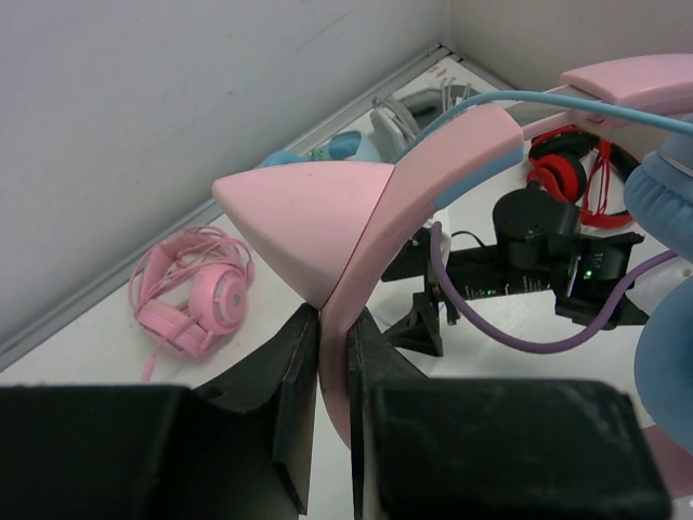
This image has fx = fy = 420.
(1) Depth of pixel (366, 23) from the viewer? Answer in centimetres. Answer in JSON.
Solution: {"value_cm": 75.9}
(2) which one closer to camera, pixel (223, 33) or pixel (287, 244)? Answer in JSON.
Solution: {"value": "pixel (287, 244)"}
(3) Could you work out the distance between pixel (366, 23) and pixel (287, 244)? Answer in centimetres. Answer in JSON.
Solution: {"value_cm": 77.4}
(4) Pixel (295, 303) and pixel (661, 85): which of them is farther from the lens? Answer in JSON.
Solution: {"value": "pixel (295, 303)"}
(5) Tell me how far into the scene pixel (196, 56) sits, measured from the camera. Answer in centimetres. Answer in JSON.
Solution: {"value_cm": 60.0}
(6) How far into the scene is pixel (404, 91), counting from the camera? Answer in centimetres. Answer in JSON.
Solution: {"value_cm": 73.0}
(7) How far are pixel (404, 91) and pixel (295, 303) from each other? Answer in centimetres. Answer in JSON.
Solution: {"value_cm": 40.9}
